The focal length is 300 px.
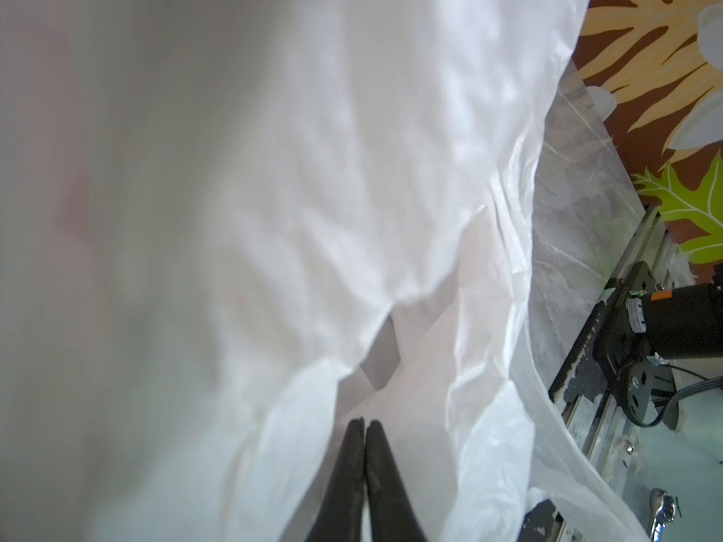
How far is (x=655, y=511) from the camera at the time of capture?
241 mm

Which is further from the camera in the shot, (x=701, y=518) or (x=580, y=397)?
(x=701, y=518)

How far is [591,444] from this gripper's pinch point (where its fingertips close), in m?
0.23

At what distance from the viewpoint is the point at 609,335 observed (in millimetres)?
274

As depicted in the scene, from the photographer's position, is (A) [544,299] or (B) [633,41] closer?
(A) [544,299]

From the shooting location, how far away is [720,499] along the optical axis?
328 mm

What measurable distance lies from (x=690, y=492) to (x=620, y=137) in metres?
0.48

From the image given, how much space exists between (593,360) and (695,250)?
418 mm

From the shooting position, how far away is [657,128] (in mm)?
469

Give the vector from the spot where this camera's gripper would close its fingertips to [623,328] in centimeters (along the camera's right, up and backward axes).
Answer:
(25.1, -0.2, -19.5)

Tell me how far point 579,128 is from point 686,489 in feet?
1.28

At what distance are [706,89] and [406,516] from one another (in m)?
0.66

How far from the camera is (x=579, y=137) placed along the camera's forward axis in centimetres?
39.5

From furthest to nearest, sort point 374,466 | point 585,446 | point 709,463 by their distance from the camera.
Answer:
point 709,463
point 585,446
point 374,466

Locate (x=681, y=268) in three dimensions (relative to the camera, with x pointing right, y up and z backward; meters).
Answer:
(0.500, 0.003, -0.470)

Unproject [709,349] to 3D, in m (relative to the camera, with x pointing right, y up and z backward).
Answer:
(0.309, -0.065, -0.268)

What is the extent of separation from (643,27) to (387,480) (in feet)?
2.21

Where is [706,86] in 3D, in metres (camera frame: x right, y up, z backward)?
(0.482, 0.241, -0.419)

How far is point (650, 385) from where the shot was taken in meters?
0.29

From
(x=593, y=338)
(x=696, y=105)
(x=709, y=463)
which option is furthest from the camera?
(x=696, y=105)

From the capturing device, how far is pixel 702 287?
27.9 cm

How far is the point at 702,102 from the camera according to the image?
1.399ft

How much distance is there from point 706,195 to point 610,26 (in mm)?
283

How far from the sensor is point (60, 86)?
111mm

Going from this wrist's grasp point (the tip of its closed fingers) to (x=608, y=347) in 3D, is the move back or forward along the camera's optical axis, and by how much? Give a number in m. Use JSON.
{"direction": "forward", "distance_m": 0.172}

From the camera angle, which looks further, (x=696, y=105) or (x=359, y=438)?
(x=696, y=105)

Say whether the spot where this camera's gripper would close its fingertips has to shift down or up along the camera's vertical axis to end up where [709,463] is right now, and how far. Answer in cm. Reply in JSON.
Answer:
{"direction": "down", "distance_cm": 15.0}
